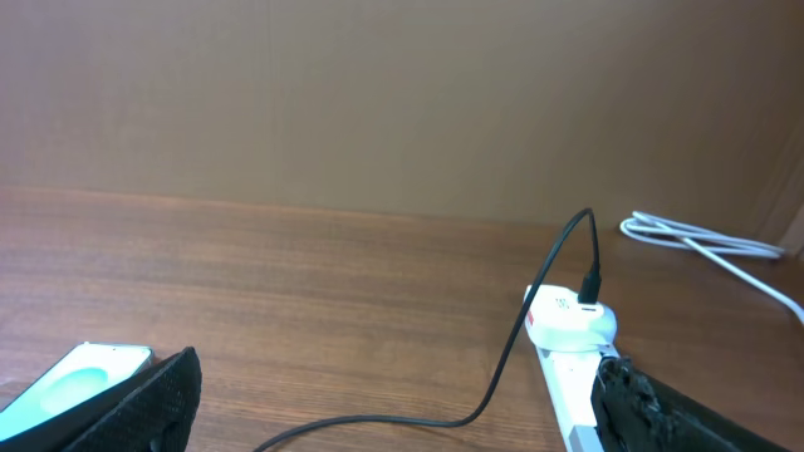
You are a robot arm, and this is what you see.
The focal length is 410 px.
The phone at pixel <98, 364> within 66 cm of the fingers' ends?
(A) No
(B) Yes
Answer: (B)
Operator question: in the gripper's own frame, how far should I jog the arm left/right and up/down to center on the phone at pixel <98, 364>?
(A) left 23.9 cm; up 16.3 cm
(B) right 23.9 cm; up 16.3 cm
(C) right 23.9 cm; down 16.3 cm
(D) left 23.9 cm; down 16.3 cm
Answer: (D)
